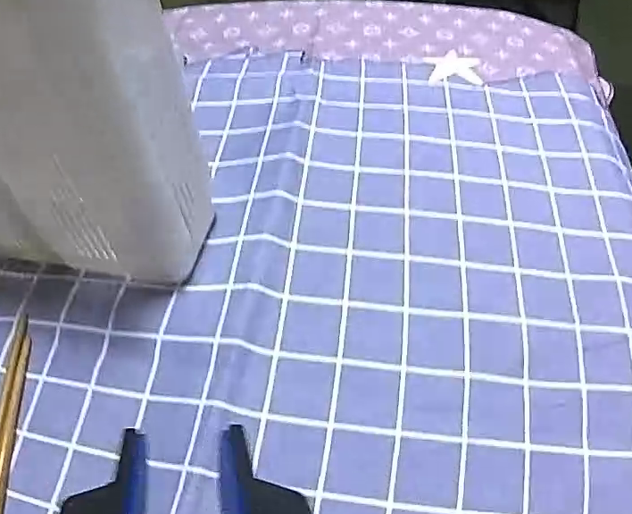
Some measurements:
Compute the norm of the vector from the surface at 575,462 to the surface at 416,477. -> 2.6 inches
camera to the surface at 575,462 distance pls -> 7.4 inches
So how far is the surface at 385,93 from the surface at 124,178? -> 7.6 inches
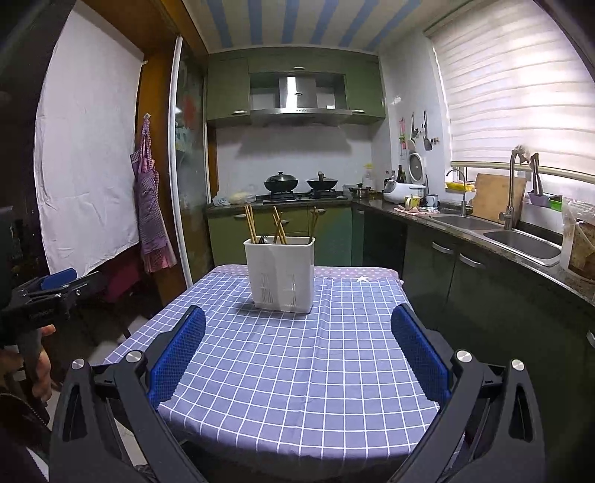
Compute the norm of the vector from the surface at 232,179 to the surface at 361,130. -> 61.5 inches
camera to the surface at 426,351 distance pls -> 2.9 inches
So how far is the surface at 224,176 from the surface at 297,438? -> 96.4 inches
